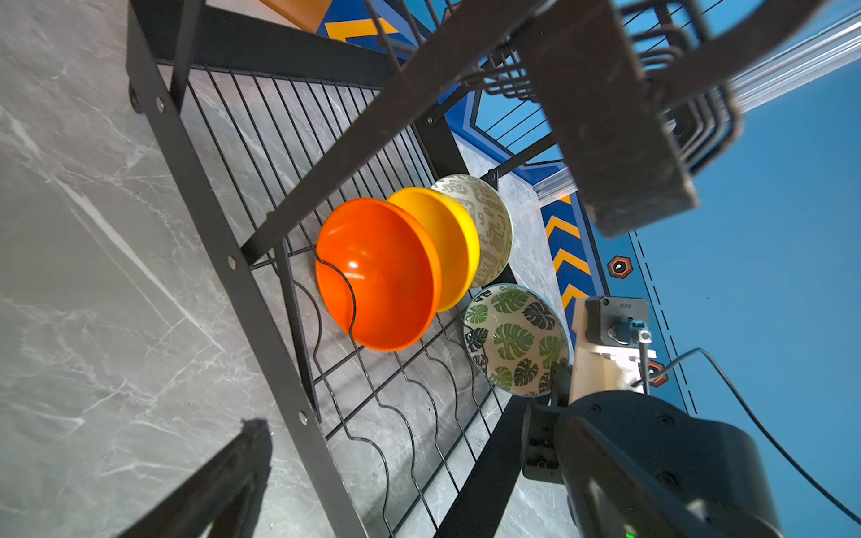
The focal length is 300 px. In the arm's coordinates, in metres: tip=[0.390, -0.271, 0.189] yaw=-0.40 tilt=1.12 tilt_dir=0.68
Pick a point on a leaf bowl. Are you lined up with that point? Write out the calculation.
Leaf bowl: at (515, 333)
Going straight down, the gripper lands at: (248, 427)
Error right in the image ≈ 0.257 m
Error up in the image ≈ 0.091 m
Image right, in the arm's axes = (cos(yaw), sin(yaw)) = (cos(-0.40), sin(-0.40)) = (0.921, -0.389)
Image up, in the arm's axes = (-sin(yaw), cos(yaw)) = (0.389, 0.921)
Move = error right × image right + error up × image up = 0.257 × (0.921, -0.389) + 0.091 × (0.389, 0.921) = (0.272, -0.016) m
Target = tip + move = (0.390, -0.271) + (0.272, -0.016) = (0.662, -0.287) m
Distance to move = √(0.272² + (-0.016)²) = 0.272 m
Lined up (within 0.02 m)? 0.272 ≥ 0.02, so no
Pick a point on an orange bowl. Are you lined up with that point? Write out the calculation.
Orange bowl: at (378, 245)
Going straight down, the gripper lands at: (248, 427)
Error right in the image ≈ 0.050 m
Error up in the image ≈ 0.124 m
Image right, in the arm's axes = (cos(yaw), sin(yaw)) = (cos(-0.40), sin(-0.40)) = (0.921, -0.389)
Image up, in the arm's axes = (-sin(yaw), cos(yaw)) = (0.389, 0.921)
Move = error right × image right + error up × image up = 0.050 × (0.921, -0.389) + 0.124 × (0.389, 0.921) = (0.094, 0.095) m
Target = tip + move = (0.390, -0.271) + (0.094, 0.095) = (0.484, -0.176) m
Distance to move = √(0.094² + 0.095²) = 0.134 m
Lined up (within 0.02 m)? 0.134 ≥ 0.02, so no
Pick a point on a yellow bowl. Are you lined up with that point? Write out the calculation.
Yellow bowl: at (437, 211)
Going straight down, the gripper lands at: (248, 427)
Error right in the image ≈ 0.079 m
Error up in the image ≈ 0.150 m
Image right, in the arm's axes = (cos(yaw), sin(yaw)) = (cos(-0.40), sin(-0.40)) = (0.921, -0.389)
Image up, in the arm's axes = (-sin(yaw), cos(yaw)) = (0.389, 0.921)
Move = error right × image right + error up × image up = 0.079 × (0.921, -0.389) + 0.150 × (0.389, 0.921) = (0.131, 0.107) m
Target = tip + move = (0.390, -0.271) + (0.131, 0.107) = (0.521, -0.164) m
Distance to move = √(0.131² + 0.107²) = 0.169 m
Lined up (within 0.02 m)? 0.169 ≥ 0.02, so no
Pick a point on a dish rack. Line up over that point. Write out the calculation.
Dish rack: at (297, 122)
Going straight down, the gripper lands at: (248, 427)
Error right in the image ≈ -0.016 m (as if seen from straight overhead; perspective puts the point's pixel right of the landing spot)
Error up in the image ≈ 0.253 m
Image right, in the arm's axes = (cos(yaw), sin(yaw)) = (cos(-0.40), sin(-0.40)) = (0.921, -0.389)
Image up, in the arm's axes = (-sin(yaw), cos(yaw)) = (0.389, 0.921)
Move = error right × image right + error up × image up = -0.016 × (0.921, -0.389) + 0.253 × (0.389, 0.921) = (0.084, 0.239) m
Target = tip + move = (0.390, -0.271) + (0.084, 0.239) = (0.474, -0.032) m
Distance to move = √(0.084² + 0.239²) = 0.253 m
Lined up to begin with (within 0.02 m)? 0.253 ≥ 0.02, so no
